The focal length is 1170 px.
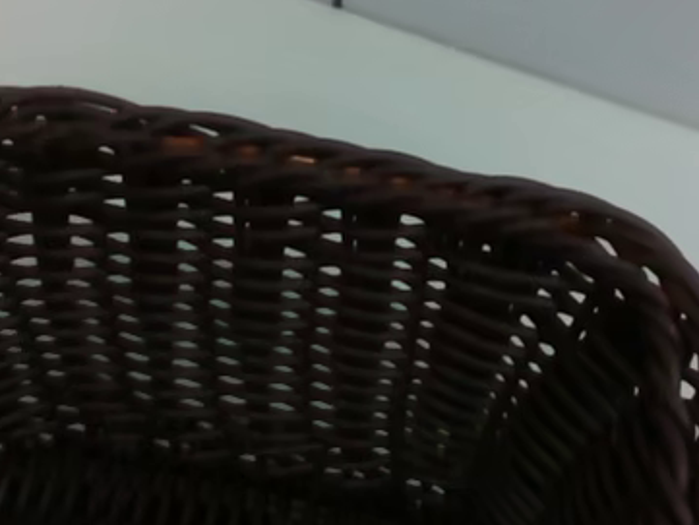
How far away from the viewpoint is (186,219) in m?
0.250

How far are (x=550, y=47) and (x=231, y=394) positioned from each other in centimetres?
18.8

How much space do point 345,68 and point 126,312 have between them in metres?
0.173

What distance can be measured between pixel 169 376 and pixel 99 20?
18.5 centimetres

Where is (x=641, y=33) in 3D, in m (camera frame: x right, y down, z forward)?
(0.096, -0.075, 0.386)

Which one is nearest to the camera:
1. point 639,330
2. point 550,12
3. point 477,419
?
point 639,330

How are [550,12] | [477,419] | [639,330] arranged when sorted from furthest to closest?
1. [550,12]
2. [477,419]
3. [639,330]

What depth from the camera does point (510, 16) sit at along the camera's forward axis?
0.405 m

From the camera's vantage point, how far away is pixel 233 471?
304 millimetres

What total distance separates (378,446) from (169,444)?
5.5 cm

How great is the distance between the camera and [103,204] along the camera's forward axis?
0.252m

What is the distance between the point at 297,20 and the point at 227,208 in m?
0.204

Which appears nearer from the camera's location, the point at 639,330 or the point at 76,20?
the point at 639,330

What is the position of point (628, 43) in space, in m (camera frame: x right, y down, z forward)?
(0.093, -0.073, 0.391)

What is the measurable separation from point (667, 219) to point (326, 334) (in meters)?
0.161

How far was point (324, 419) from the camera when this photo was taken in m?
0.290

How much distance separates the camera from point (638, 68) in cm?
39.8

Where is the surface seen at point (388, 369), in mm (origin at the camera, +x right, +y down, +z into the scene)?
(9, 25, 274)

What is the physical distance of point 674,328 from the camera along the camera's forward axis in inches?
8.87

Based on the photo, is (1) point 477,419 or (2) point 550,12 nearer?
(1) point 477,419

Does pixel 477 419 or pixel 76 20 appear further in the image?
pixel 76 20

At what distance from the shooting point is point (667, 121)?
41.1 cm

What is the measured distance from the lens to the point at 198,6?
17.13 inches
